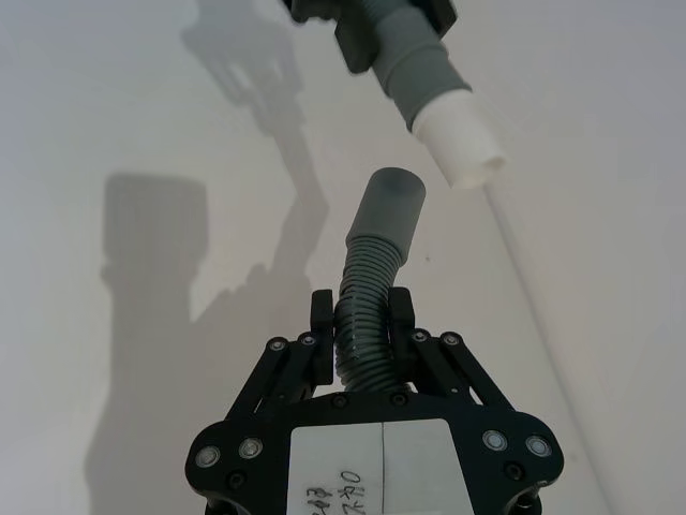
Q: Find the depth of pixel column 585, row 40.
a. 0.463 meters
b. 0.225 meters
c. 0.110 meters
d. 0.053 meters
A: a
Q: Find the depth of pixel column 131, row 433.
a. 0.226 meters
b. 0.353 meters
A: a
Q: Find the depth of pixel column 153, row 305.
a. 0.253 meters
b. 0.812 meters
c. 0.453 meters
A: a
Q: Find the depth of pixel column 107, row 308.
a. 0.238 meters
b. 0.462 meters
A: a
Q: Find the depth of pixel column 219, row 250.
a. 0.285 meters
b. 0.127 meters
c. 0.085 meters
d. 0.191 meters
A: a
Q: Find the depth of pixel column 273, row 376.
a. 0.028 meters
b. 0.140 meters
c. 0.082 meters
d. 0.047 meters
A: b
